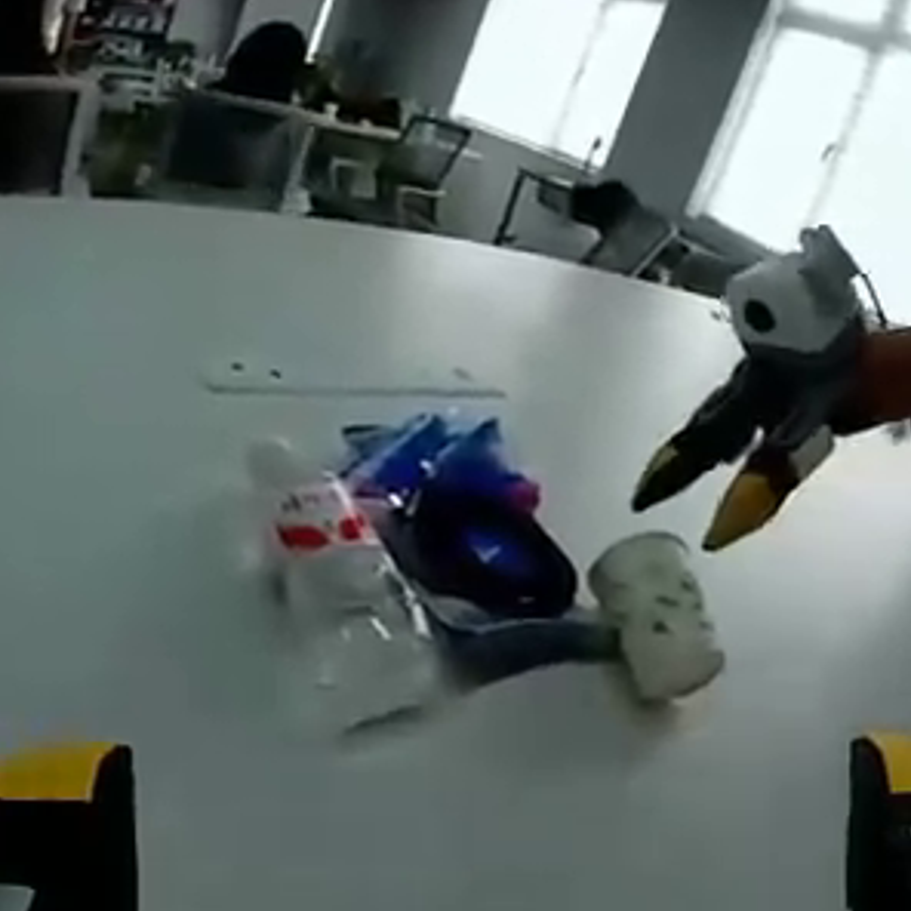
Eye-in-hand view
Q1. Should the power strip go down or up in the frame in order to reach the cup? Return JSON.
A1. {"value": "down"}

Q2. Judging by the image, which way, down or up, should the bottle go to reach the power strip? Return JSON.
A2. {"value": "up"}

Q3. Does the power strip lie closer to the camera than the bottle, or farther from it? Return JSON.
A3. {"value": "farther"}

Q4. one word, left or right: which side of the cup is the bottle on in the picture? Return JSON.
A4. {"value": "left"}

Q5. Tell me whether the power strip is left or right of the cup in the image. Return JSON.
A5. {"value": "left"}

Q6. Which way does the power strip need to move relative to the camera to reach the cup, farther or closer? Return JSON.
A6. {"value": "closer"}

Q7. Express, in the camera's frame, the shift needed to bring the packets at (x=438, y=460) to the location of the power strip at (x=312, y=380): left/right, up/down, forward/back. Report lengths in inches. Use signs: + is right and down and forward. Return JSON.
A7. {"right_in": -4.7, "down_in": -2.8, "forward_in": 4.7}

